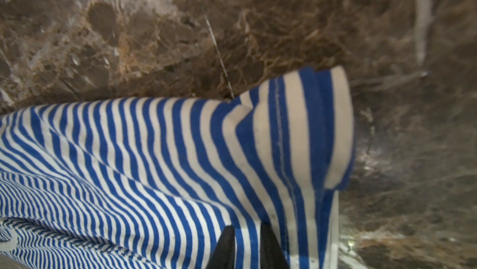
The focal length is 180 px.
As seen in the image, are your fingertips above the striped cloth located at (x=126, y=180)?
No
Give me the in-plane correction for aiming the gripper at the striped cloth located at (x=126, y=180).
Left by 7.7 cm, up by 1.4 cm
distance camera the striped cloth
11.1 cm
